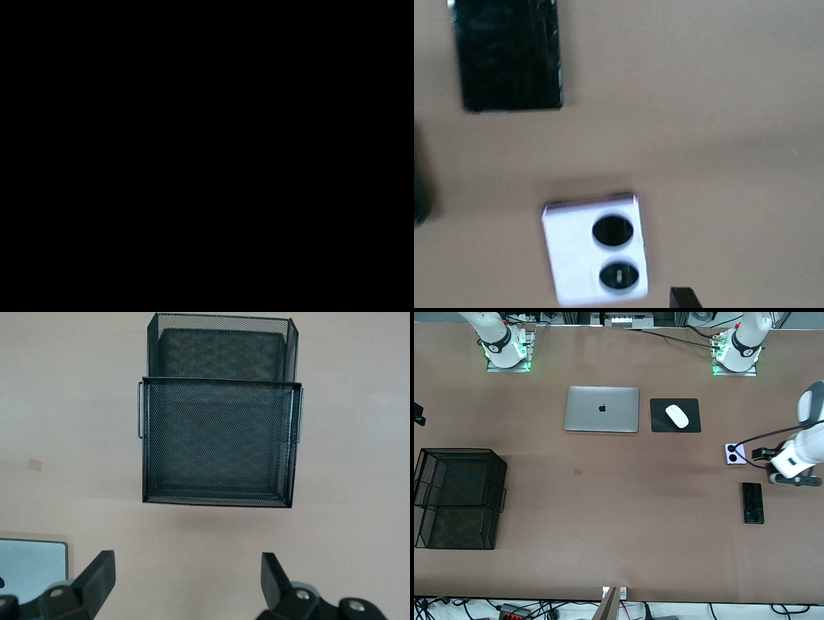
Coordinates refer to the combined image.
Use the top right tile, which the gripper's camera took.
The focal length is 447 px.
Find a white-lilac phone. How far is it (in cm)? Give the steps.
Pixel: (596, 252)
Edge pixels: (548, 257), (644, 245)
Apparent size = sqrt((644 - 548)^2 + (257 - 245)^2) = 97 px
Actual size ≈ 7.6 cm
Depth = focal length * actual size / apparent size = 447 * 7.6 / 97 = 35.0 cm
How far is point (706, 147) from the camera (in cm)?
33.8
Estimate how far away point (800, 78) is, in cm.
32.1
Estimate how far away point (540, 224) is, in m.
0.360
